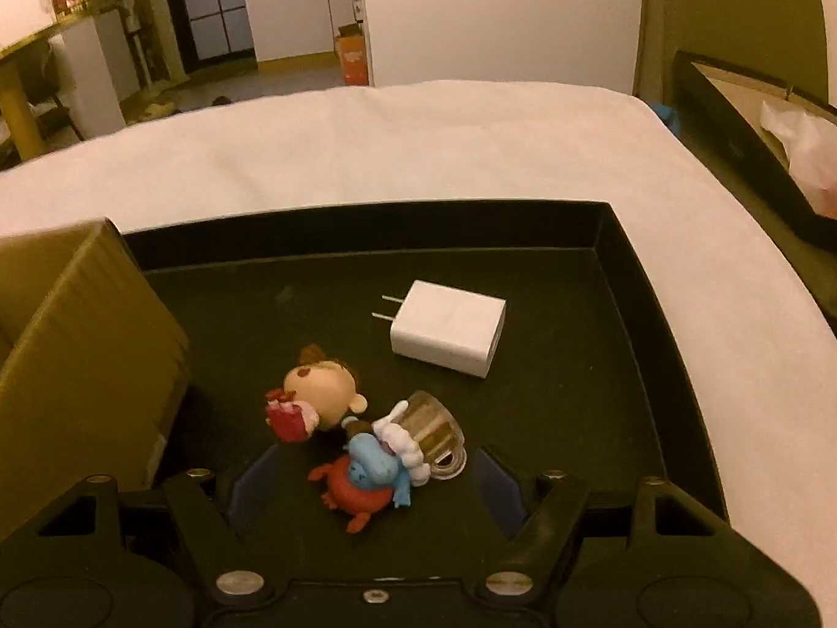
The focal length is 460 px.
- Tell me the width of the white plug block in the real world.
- 0.05 m
